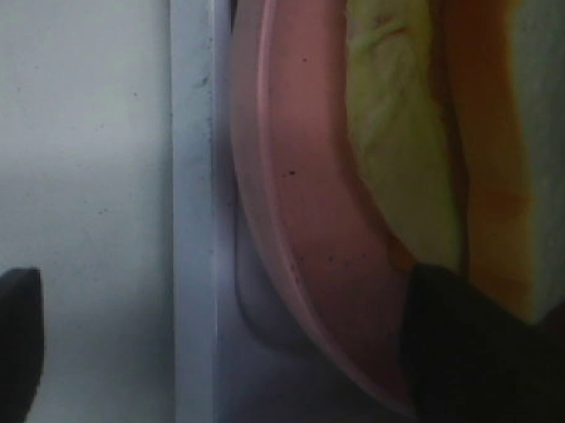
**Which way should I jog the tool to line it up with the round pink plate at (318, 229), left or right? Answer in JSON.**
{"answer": "right"}

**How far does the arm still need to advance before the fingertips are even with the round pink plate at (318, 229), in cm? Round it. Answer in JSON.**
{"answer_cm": 7}

